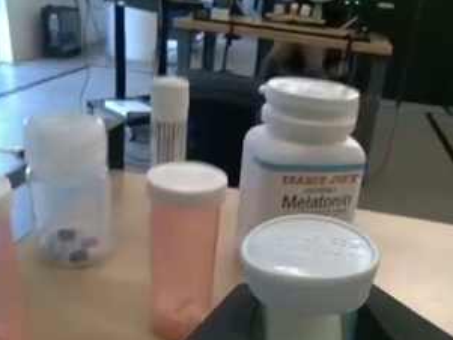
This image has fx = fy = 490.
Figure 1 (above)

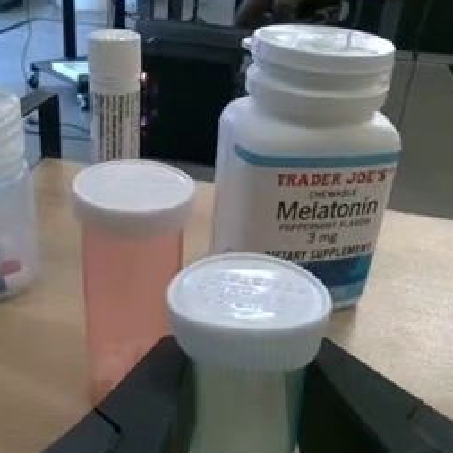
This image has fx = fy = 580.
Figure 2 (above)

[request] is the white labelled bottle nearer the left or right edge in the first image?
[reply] right
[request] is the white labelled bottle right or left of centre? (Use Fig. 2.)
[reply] left
